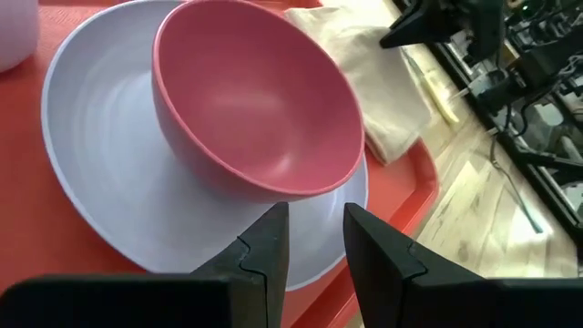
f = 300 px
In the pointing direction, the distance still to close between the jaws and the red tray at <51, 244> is 4.0 cm.
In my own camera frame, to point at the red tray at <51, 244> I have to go down.
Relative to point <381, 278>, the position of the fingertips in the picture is higher.
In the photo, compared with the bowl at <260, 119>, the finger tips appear lower.
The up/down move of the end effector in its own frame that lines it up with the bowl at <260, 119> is 0.8 cm up.
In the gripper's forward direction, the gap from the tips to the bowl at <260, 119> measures 15.0 cm.
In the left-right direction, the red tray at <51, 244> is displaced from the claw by 14.4 cm to the left.
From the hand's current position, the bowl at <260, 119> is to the left.
